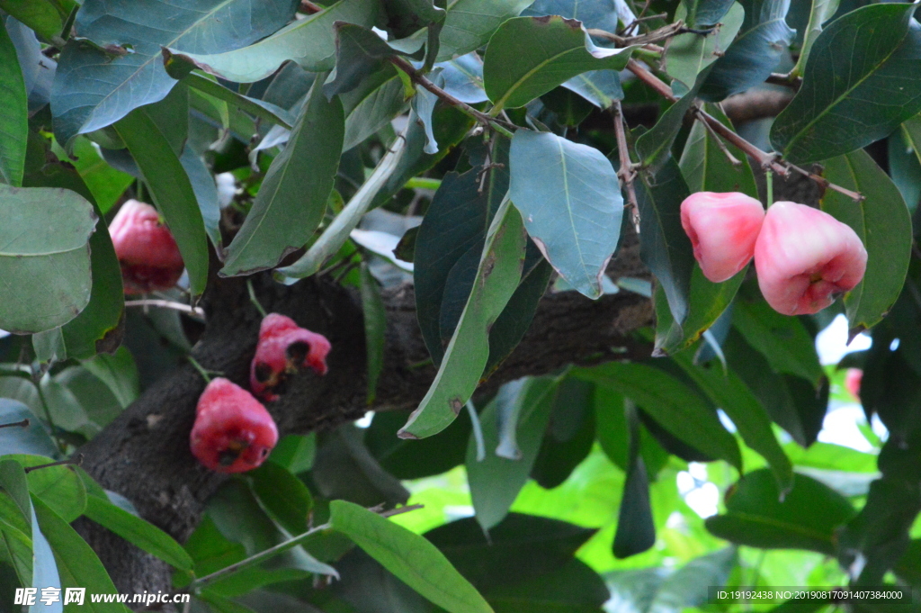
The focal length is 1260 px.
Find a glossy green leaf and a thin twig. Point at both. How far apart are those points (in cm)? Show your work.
Glossy green leaf: at (474, 328), depth: about 63.5 cm
Thin twig: at (735, 138), depth: about 70.2 cm
Difference across the image: about 18.0 cm
Depth difference = 70.2 - 63.5 = 6.7 cm
Straight-line distance = sqrt(difference across the image^2 + depth difference^2) = sqrt(18.0^2 + 6.7^2) = 19.2 cm
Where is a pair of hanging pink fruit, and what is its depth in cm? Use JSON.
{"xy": [775, 249], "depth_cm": 64.5}
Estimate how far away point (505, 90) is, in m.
0.65
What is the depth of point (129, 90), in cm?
62.3
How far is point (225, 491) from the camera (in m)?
1.02
